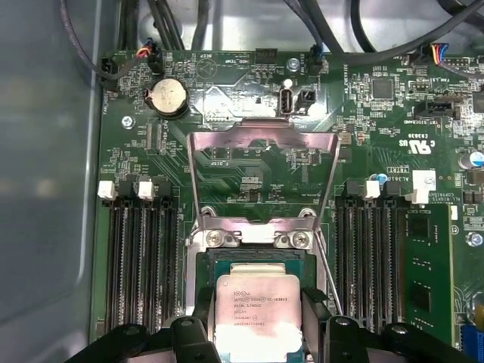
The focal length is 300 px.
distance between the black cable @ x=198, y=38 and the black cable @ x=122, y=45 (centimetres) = 4.9
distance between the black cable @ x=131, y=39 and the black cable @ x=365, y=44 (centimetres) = 14.6
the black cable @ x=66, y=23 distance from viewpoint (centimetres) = 13.5
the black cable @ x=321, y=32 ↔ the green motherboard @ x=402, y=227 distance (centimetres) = 10.8
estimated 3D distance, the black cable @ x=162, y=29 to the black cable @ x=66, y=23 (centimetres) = 6.4
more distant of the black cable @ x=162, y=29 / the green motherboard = black cable
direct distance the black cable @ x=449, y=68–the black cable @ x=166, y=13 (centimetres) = 17.2
